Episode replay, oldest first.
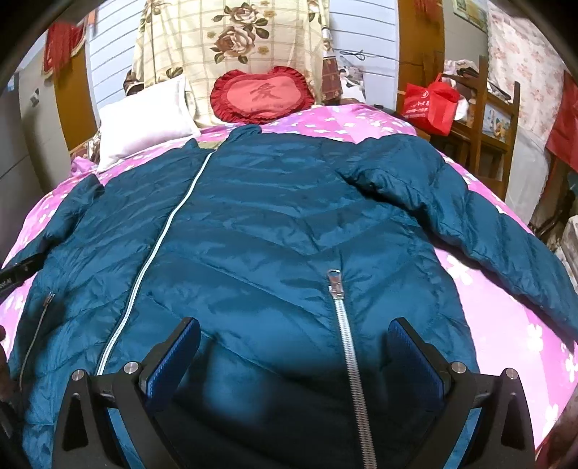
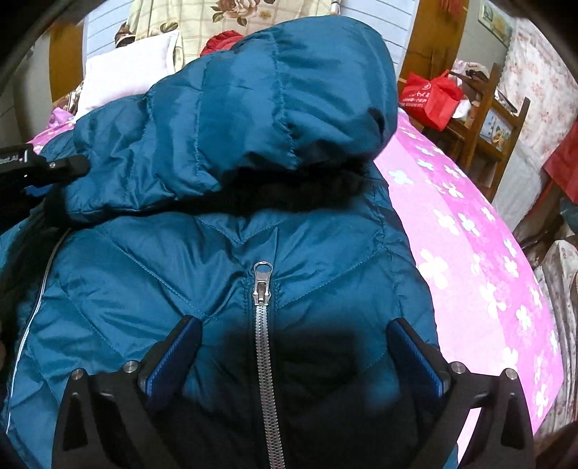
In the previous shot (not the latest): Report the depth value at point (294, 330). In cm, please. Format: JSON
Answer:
{"answer_cm": 13.9}
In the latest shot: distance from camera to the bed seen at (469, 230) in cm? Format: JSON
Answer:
{"answer_cm": 22.2}
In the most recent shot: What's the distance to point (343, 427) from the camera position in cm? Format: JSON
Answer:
{"answer_cm": 7.5}
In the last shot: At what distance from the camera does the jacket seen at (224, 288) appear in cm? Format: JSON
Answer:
{"answer_cm": 11.2}
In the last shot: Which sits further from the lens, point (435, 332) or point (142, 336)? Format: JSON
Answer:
{"answer": "point (435, 332)"}
